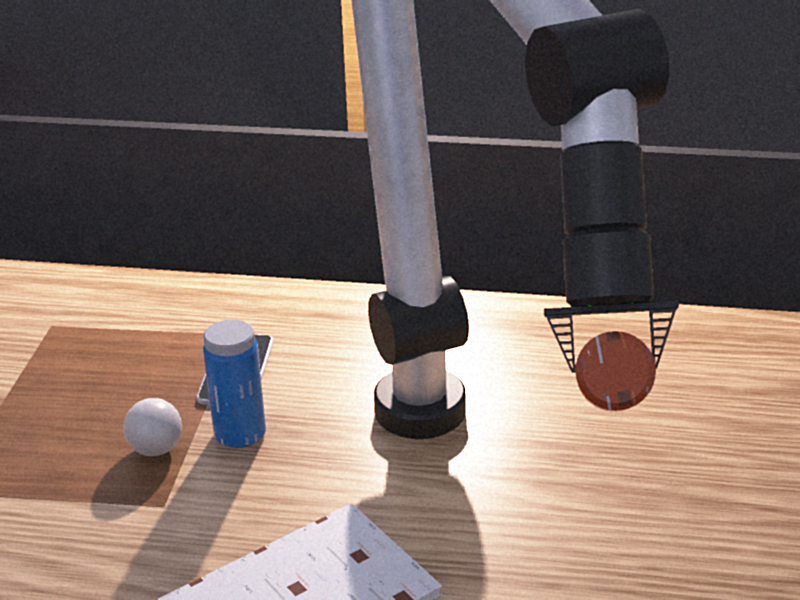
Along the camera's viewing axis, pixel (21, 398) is 1.65 meters out.
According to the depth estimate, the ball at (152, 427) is 1.51 meters from the camera.
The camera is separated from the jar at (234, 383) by 1.50 meters.
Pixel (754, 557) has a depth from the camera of 1.38 meters.
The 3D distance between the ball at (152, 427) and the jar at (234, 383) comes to 0.11 meters.
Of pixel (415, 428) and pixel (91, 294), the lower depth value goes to pixel (415, 428).
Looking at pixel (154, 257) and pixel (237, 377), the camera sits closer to pixel (237, 377).
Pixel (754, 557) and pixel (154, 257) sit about 1.11 meters from each other.
